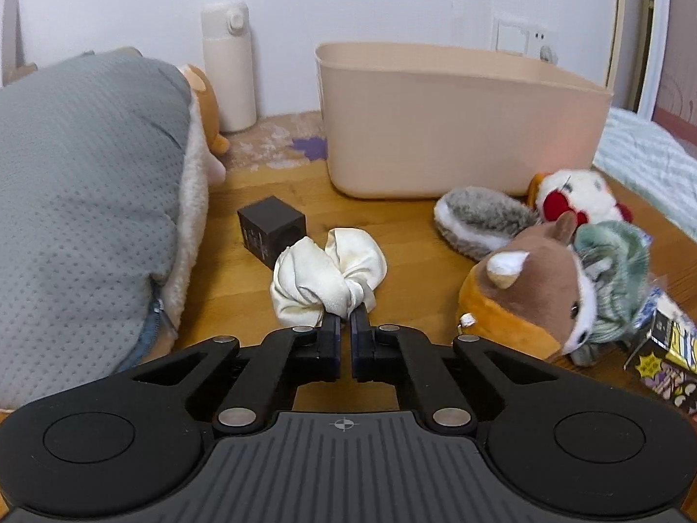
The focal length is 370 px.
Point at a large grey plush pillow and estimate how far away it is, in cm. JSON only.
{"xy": [63, 207], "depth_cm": 14.0}
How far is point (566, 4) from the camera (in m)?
0.548
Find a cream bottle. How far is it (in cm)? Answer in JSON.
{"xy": [229, 65], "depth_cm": 42.3}
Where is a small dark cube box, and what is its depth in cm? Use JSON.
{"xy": [270, 232], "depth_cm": 23.0}
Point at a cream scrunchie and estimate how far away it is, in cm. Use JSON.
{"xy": [328, 283], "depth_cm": 13.3}
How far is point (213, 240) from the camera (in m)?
0.272
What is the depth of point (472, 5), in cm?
51.8
